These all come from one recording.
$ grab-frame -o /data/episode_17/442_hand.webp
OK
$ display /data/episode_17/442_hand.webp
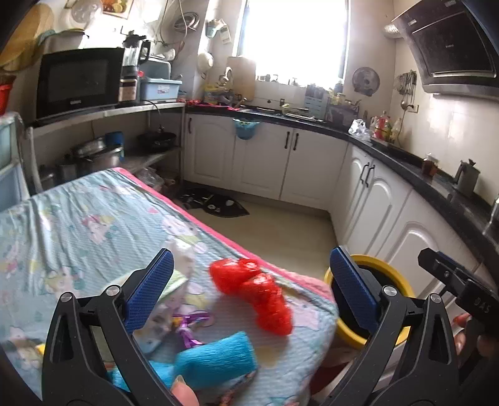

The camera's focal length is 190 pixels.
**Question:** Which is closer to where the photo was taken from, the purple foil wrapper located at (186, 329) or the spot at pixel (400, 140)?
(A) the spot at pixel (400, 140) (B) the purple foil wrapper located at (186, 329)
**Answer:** (B)

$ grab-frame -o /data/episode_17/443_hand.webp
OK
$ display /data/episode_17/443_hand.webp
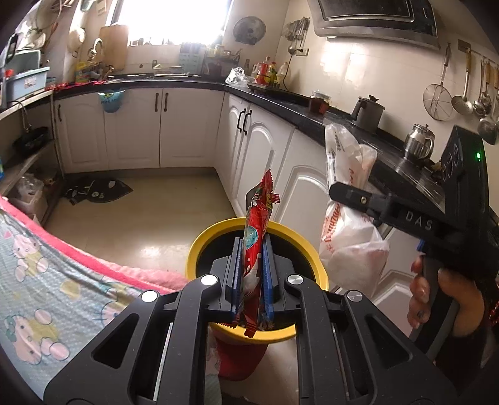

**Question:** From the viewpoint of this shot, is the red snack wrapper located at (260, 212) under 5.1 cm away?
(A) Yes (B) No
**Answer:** (B)

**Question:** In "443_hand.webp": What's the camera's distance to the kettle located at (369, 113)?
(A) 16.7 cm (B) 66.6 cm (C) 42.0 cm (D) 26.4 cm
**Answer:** (B)

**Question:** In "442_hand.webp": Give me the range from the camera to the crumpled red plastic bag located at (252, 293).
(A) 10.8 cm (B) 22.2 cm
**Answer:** (B)

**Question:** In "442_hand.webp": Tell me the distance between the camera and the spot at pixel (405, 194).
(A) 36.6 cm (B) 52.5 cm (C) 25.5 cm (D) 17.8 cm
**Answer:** (B)

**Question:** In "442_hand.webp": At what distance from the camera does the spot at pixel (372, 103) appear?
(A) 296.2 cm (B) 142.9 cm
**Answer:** (B)

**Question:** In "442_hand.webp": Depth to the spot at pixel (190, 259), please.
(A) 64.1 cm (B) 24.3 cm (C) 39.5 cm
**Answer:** (B)

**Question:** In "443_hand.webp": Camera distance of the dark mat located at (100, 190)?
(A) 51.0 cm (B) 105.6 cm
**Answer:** (B)

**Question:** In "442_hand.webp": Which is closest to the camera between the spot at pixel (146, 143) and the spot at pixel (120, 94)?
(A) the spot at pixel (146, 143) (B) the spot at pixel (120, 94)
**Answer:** (B)

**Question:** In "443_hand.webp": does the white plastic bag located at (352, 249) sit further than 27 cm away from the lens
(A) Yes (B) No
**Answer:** (B)

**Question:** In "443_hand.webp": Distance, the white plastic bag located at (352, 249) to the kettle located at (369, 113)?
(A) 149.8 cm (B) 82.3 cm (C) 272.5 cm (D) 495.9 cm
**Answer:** (B)

